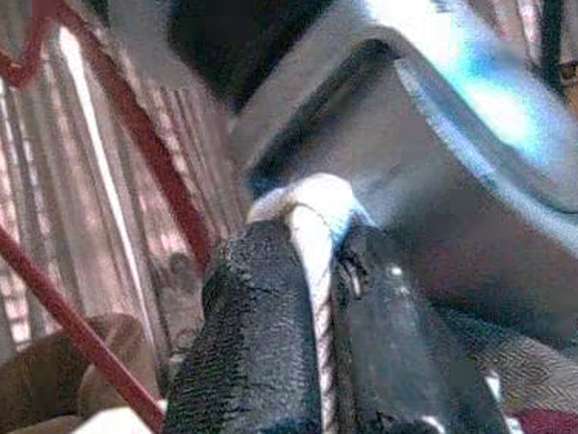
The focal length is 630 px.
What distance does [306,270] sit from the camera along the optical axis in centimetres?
7.4

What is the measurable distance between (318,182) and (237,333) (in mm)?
31

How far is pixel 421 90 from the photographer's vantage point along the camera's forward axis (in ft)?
0.347

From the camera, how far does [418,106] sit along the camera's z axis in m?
0.102

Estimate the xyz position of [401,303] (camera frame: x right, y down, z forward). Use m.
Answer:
(0.012, 0.009, 0.069)

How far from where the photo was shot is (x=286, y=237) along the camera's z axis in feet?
0.259

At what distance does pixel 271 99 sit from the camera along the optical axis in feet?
0.397

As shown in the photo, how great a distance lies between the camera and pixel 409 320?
6.7 cm

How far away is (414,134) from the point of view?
10.3 cm

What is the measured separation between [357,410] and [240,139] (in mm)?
75

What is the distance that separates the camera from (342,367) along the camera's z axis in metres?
0.067

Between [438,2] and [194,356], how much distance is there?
86 mm

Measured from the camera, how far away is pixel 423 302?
2.81 inches

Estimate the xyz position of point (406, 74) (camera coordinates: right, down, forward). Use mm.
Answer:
(20, -24, 106)

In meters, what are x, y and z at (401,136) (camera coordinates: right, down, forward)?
(0.019, -0.013, 0.105)

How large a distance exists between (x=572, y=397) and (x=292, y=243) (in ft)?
0.161
